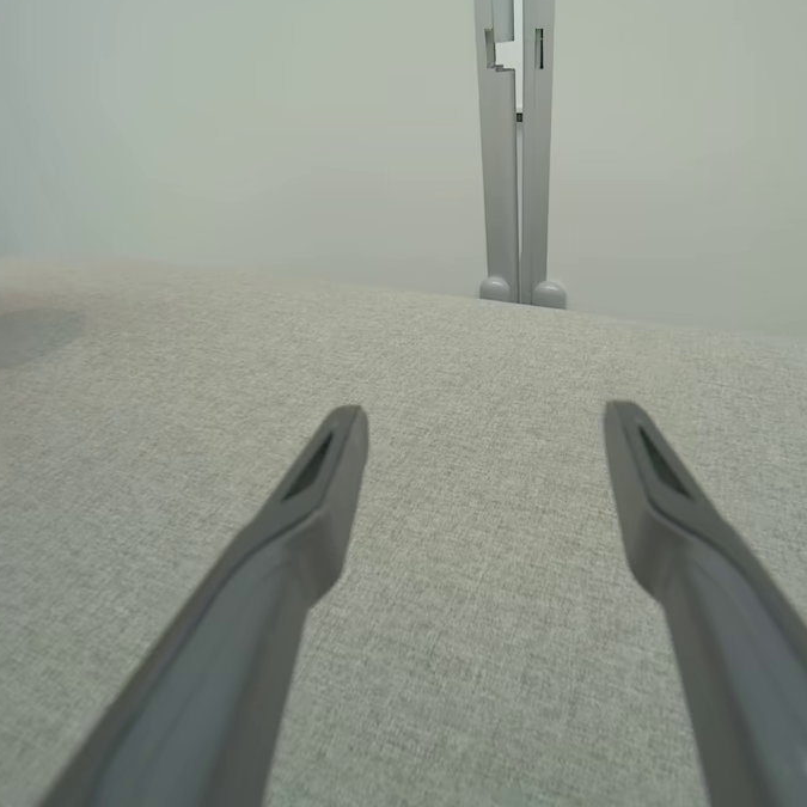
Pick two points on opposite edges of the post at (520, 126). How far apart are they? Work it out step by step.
Actual size ≈ 7.6 cm
Edge pixels: (480, 128), (551, 126)
Size in the image = √((551 - 480)² + (128 - 126)²) = 71 px
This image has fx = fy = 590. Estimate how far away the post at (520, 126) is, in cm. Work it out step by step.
Distance = focal length · actual size / size in the image = 590 · 7.6 / 71 = 63.2 cm
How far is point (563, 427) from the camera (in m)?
0.258
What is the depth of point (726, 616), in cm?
6.7
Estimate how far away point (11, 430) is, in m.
0.280
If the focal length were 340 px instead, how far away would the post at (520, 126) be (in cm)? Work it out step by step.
Distance = focal length · actual size / size in the image = 340 · 7.6 / 71 = 36.4 cm
